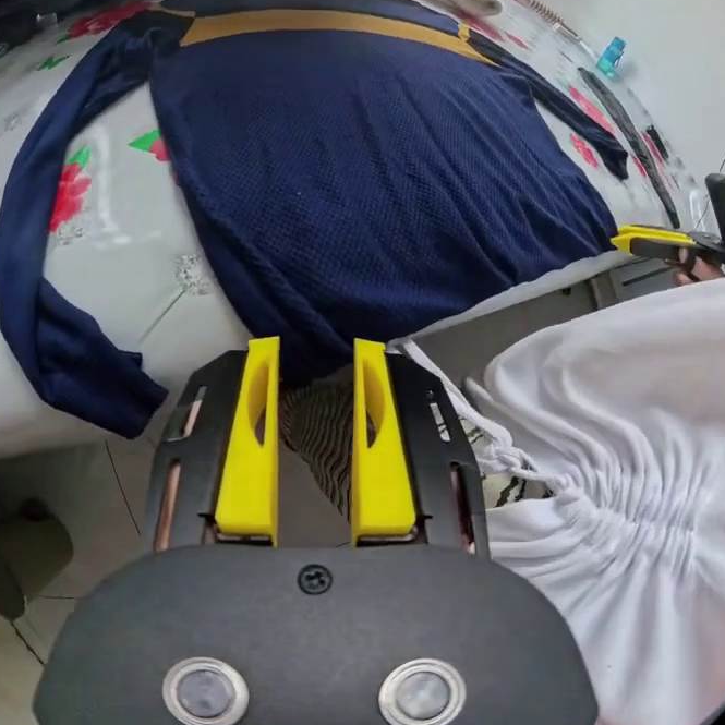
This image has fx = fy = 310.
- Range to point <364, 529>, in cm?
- 6.5cm
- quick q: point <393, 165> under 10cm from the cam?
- no
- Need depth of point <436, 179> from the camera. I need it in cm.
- 25.0cm
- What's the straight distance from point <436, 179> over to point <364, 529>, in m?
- 0.285m
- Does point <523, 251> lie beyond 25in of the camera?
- no
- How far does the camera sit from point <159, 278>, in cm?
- 17.4cm
